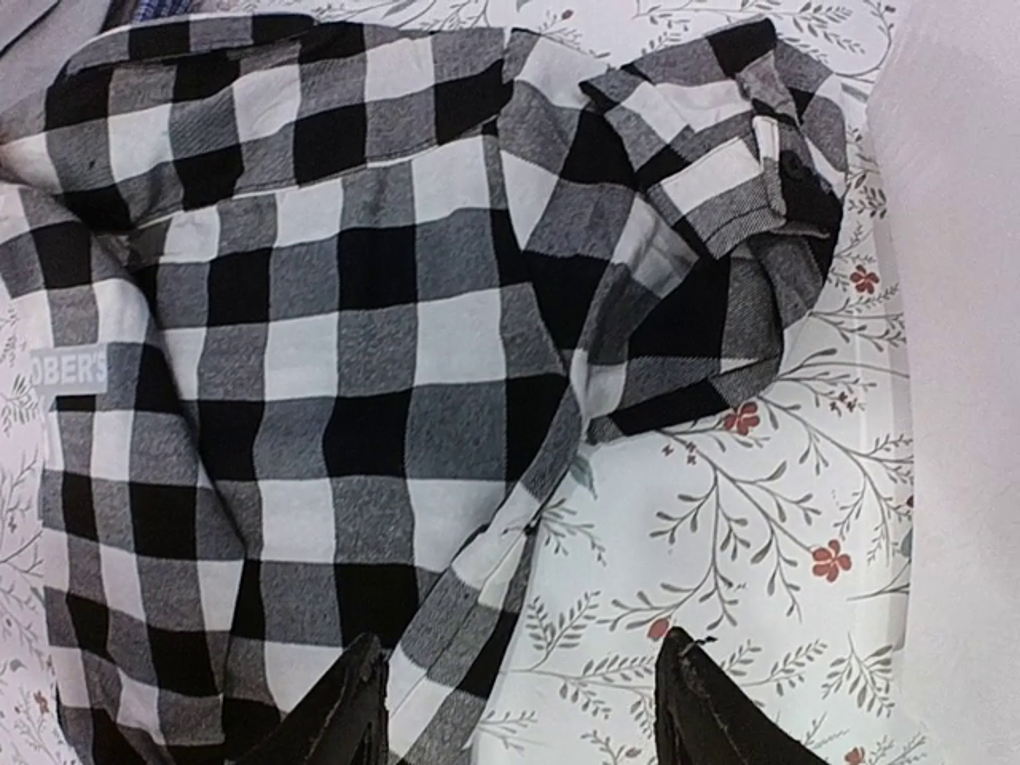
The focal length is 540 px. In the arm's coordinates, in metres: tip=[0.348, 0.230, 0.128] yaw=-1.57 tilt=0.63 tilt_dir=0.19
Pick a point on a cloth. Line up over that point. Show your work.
Cloth: pixel (362, 278)
Where the gripper would land: (559, 559)
Offset right in the picture ≈ -0.085 m
Offset up in the picture ≈ 0.124 m
Picture right, in the arm's axes = (cos(yaw), sin(yaw)) = (cos(-1.57), sin(-1.57)) = (0.001, -1.000)
Picture up, in the arm's axes = (-sin(yaw), cos(yaw)) = (1.000, 0.001)
Move = offset right * picture right + offset up * picture up = -0.085 * (0.001, -1.000) + 0.124 * (1.000, 0.001) = (0.124, 0.085) m
Goal = tip + move = (0.348, 0.230) + (0.124, 0.085) = (0.472, 0.315) m
Distance to move = sqrt(0.124^2 + 0.085^2) = 0.150 m
Already lined up (within 0.02 m)? 0.150 >= 0.02, so no
